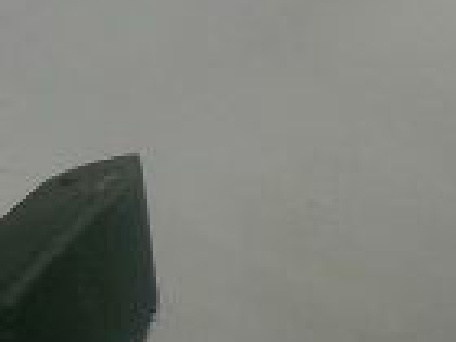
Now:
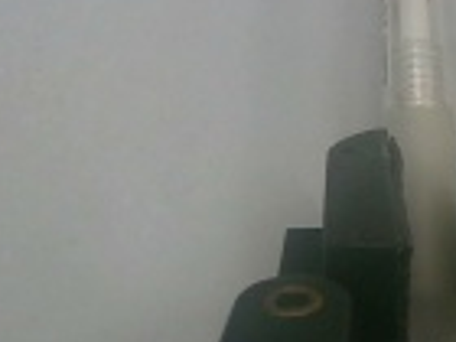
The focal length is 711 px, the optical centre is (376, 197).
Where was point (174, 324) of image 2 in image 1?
out of view
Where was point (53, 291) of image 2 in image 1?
out of view
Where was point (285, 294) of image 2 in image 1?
on the gripper
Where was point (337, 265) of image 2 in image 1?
on the gripper
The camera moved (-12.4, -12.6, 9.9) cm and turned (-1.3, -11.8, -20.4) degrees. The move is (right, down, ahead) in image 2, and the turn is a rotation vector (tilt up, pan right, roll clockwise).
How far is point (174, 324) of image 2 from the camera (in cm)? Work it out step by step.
In image 1: out of view, so can't triangulate
Estimated depth ~ 11.3 cm
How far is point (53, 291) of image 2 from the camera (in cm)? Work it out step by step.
In image 1: out of view, so can't triangulate
Estimated depth ~ 11.5 cm
